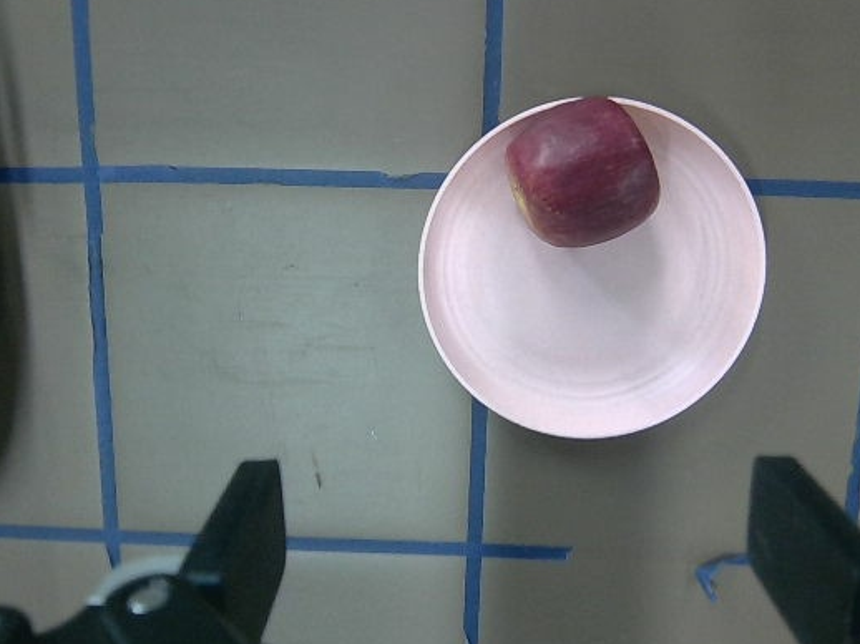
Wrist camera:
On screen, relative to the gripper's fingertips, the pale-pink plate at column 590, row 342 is higher.
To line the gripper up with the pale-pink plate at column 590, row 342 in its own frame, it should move 62 mm right and 57 mm down.
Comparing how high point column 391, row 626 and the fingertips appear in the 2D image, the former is lower.
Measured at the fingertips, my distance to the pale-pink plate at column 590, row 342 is 322 mm.
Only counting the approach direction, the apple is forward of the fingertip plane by 239 mm.
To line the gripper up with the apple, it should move 45 mm right and 46 mm up.
